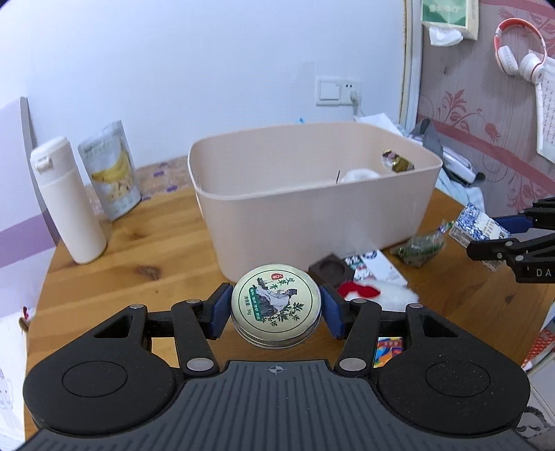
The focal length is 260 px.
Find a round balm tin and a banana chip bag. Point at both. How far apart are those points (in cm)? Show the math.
Round balm tin: at (276, 303), depth ≈ 12.9 cm
Banana chip bag: at (104, 154), depth ≈ 35.0 cm
Difference in the image plane ≈ 32.7 cm
Depth difference = 35.0 - 12.9 = 22.1 cm
Distance = sqrt(difference in the image plane^2 + depth difference^2) = sqrt(32.7^2 + 22.1^2) = 39.5 cm
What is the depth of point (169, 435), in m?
0.035
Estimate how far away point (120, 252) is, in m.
0.323
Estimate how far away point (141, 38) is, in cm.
41.1
